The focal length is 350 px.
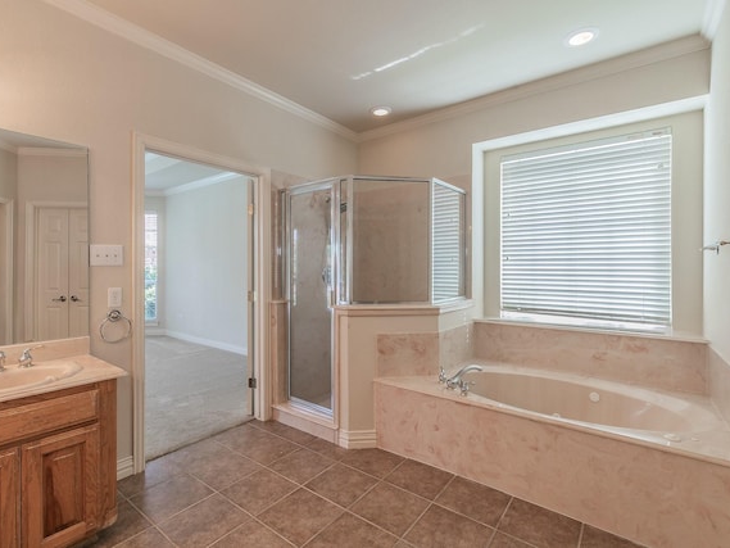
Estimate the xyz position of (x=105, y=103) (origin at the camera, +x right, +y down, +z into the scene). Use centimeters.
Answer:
(-146, -96, 194)

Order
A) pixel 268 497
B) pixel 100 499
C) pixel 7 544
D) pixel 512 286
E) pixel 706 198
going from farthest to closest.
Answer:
pixel 512 286 → pixel 706 198 → pixel 268 497 → pixel 100 499 → pixel 7 544

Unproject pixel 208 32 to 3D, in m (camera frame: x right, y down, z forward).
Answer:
(-0.93, -1.43, 2.07)

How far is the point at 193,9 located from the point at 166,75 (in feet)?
1.56

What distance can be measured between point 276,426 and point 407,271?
1.61 metres

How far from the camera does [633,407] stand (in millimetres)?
2315

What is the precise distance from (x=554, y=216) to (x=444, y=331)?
4.35 feet

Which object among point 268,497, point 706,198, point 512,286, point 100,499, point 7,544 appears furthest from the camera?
point 512,286

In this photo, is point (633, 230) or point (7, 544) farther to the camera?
point (633, 230)

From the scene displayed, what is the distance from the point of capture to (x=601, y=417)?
244cm

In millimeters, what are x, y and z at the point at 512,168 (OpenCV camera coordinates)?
(1276, -913, 3127)

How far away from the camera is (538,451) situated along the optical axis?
6.22 ft

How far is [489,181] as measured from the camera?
322 centimetres

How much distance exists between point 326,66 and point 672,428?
308cm

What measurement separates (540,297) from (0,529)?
134 inches

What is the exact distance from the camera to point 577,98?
2.59 m

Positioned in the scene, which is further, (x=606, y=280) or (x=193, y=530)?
(x=606, y=280)

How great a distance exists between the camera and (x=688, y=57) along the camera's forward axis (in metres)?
2.25

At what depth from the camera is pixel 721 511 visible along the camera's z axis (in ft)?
4.97

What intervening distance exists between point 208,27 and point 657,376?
3583mm

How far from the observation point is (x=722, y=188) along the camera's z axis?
193 cm

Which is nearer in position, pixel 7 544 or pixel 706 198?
pixel 7 544

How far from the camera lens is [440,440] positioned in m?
2.21
